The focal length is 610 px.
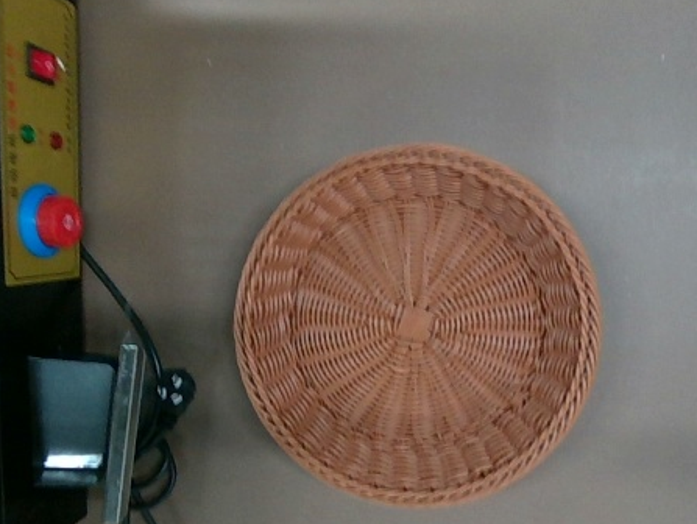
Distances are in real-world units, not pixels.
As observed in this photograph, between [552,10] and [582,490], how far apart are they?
0.410m

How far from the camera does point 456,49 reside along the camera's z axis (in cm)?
51.2

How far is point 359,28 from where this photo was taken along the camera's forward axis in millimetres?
522

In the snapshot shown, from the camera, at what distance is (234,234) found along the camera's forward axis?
54.3 cm

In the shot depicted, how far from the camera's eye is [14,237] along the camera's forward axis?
0.476m

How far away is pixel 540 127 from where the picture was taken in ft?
1.653

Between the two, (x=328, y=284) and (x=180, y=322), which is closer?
(x=328, y=284)

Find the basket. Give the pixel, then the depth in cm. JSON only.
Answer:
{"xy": [417, 322], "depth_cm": 50.6}

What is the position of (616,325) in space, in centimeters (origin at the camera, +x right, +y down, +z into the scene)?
(23.0, 5.4, 50.0)

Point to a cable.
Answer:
(144, 446)

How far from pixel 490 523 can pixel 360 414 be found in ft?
0.514

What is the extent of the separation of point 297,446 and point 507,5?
0.400 meters

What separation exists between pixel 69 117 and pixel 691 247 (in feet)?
1.754

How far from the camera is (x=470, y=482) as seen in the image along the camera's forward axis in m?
0.475

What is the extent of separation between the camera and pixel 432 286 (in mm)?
503

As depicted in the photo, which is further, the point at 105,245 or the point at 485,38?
the point at 105,245

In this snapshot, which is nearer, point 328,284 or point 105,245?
point 328,284

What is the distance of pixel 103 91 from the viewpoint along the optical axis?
21.88 inches

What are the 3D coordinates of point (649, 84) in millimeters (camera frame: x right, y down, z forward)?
(246, -145, 491)
